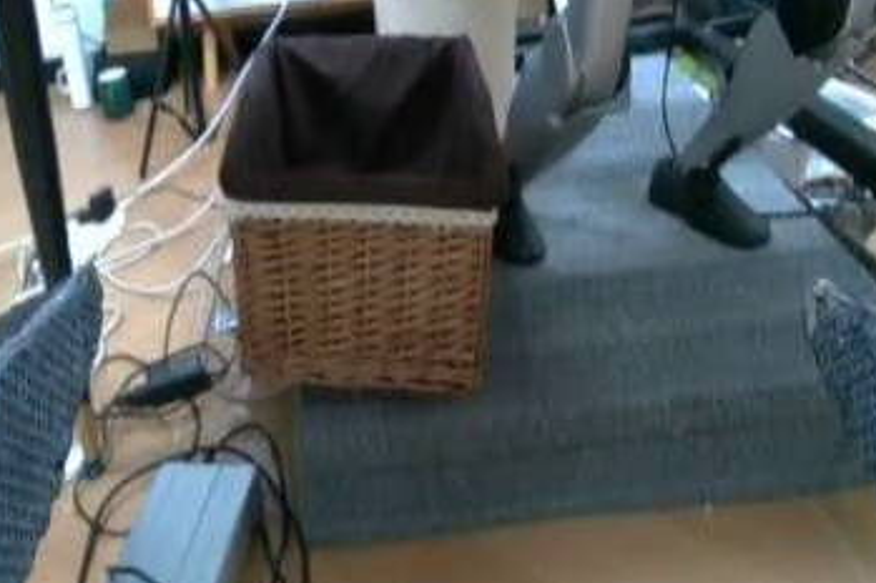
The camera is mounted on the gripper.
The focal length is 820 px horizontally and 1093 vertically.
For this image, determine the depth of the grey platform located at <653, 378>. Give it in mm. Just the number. 981
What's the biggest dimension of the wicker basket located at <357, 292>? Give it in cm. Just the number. 29
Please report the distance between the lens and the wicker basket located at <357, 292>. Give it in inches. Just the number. 37
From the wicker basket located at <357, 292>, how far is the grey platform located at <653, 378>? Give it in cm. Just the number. 37
